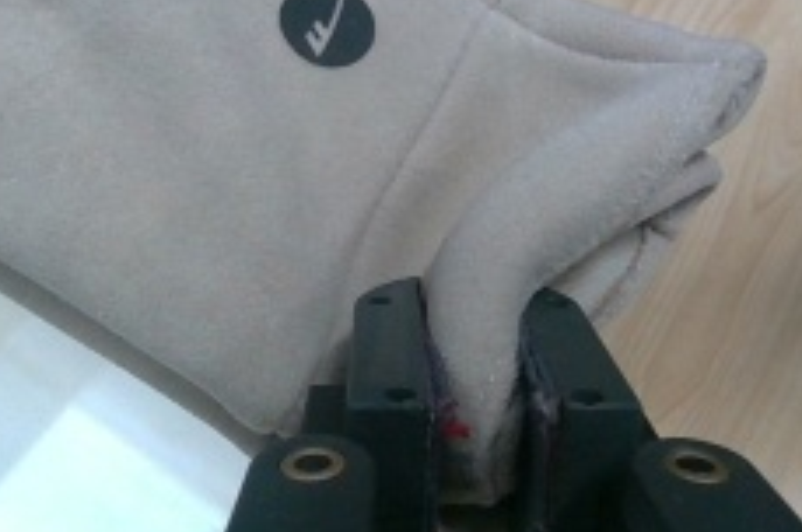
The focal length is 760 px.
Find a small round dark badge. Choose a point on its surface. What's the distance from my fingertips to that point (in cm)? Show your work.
Where the fingertips would meet: pixel (453, 373), depth ≈ 11.4 cm
Small round dark badge: pixel (323, 12), depth ≈ 15.5 cm
Forward = object depth − fingertip depth = 15.5 − 11.4 = 4.1 cm
Right of the fingertips ≈ -2.3 cm
Down from the fingertips ≈ -7.1 cm
Straight-line distance = √(forward² + right² + down²) = √(4.1² + (-2.3)² + (-7.1)²) = 8.5 cm
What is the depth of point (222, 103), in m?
0.134
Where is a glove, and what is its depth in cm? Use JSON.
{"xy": [236, 110], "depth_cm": 13.4}
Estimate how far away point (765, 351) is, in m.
0.318
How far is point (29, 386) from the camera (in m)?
0.343
